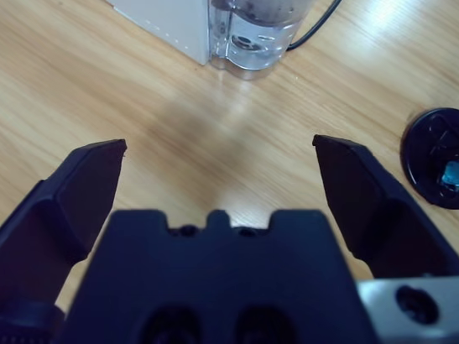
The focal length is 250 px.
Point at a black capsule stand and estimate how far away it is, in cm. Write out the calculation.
Location: (443, 136)
Edges: (440, 108), (440, 205)
Span in the image = 205 - 108 = 97 px
Actual span ~ 10.6 cm
Distance = focal length * actual span / span in the image = 250 * 10.6 / 97 = 27.3 cm
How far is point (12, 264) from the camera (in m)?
0.061
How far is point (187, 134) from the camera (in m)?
0.270
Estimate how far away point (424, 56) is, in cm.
28.6
